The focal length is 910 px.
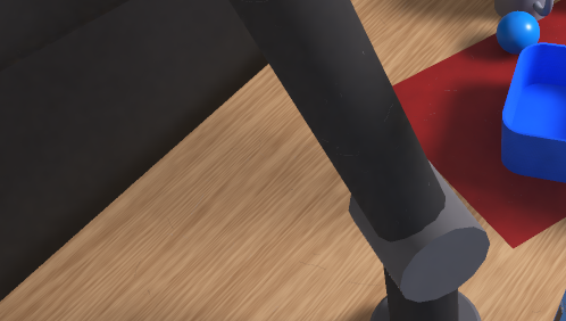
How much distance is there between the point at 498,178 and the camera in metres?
0.971

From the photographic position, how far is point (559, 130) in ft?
3.277

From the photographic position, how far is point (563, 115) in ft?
3.323

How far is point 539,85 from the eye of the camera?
105.0 cm

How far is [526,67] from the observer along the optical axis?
102.9cm

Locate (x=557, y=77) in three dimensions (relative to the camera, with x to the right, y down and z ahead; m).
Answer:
(0.317, -0.095, 1.037)

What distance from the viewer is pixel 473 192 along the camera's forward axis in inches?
37.90

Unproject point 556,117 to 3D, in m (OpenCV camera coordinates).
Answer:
(0.308, -0.048, 1.012)

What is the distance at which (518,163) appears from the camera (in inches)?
37.69

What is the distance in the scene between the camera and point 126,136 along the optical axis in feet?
3.746

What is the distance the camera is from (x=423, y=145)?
3.344 ft

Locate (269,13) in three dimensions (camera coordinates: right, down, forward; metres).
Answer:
(-0.007, -0.078, 0.485)
